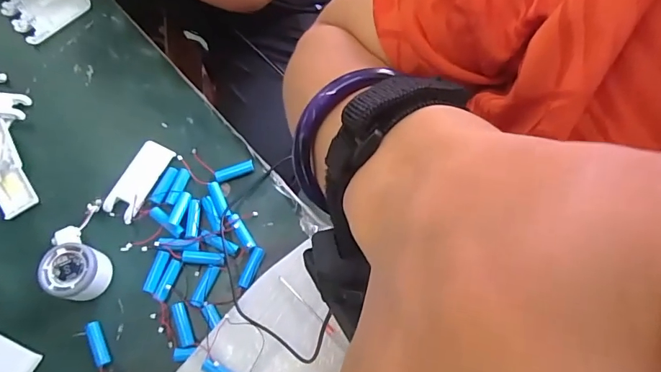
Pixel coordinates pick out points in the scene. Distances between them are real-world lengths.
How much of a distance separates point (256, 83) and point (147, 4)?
321mm

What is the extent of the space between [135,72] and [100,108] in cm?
7.0

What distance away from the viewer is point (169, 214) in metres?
0.529

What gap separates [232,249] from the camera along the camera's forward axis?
520mm

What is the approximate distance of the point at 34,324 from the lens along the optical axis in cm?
48.9

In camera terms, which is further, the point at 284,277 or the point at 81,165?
the point at 81,165

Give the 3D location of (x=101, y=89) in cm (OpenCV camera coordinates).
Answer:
(-32.7, -13.7, 60.7)

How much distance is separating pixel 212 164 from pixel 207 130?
5.0 centimetres

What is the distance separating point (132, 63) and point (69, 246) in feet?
0.914

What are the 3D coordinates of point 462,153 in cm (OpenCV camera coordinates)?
(3.2, -0.8, 10.4)

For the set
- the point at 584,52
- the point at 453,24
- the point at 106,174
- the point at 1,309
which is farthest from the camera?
the point at 106,174

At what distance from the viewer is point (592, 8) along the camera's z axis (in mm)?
130

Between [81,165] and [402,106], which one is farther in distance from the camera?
[81,165]

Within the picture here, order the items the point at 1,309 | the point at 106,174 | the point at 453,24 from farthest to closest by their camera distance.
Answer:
the point at 106,174 → the point at 1,309 → the point at 453,24

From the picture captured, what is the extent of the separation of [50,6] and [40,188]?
0.294m

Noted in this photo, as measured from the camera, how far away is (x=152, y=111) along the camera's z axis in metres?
0.592

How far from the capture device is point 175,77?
602 millimetres

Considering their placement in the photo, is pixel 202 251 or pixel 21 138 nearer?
pixel 202 251

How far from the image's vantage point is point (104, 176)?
566 mm

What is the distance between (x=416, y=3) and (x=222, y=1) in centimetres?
54.2

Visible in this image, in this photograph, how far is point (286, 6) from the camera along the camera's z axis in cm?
78.8

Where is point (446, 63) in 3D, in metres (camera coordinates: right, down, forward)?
(0.055, -0.058, 0.202)

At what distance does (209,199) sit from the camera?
1.757 feet
